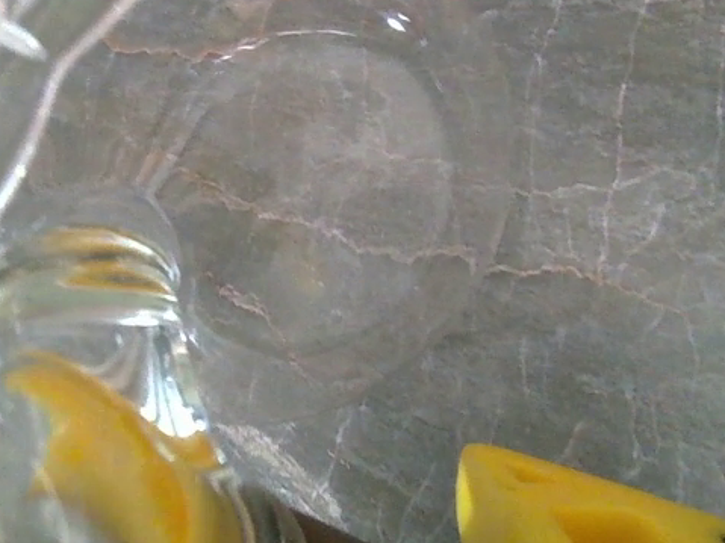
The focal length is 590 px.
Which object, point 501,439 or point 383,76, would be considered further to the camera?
point 383,76

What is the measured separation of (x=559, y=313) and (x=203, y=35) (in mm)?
127

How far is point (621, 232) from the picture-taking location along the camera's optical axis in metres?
0.129

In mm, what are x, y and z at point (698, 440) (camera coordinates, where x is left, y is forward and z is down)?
(-65, 120, 33)

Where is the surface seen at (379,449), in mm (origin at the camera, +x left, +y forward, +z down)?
(-4, 138, 41)

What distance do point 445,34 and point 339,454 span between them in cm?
10.7

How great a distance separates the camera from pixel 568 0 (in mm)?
140

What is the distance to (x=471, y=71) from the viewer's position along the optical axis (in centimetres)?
14.5

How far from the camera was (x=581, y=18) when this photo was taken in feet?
0.455

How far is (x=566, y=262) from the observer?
0.433ft

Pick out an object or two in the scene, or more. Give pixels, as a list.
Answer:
- clear glass vessel (317,180)

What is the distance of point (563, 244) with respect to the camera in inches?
5.23

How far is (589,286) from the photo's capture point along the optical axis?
0.130 meters

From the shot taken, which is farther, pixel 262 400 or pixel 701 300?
pixel 262 400

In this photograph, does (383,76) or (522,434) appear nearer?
(522,434)

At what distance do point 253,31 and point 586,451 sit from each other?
0.138 m

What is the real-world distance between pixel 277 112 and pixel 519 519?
0.122 meters

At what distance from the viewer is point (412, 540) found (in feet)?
0.436
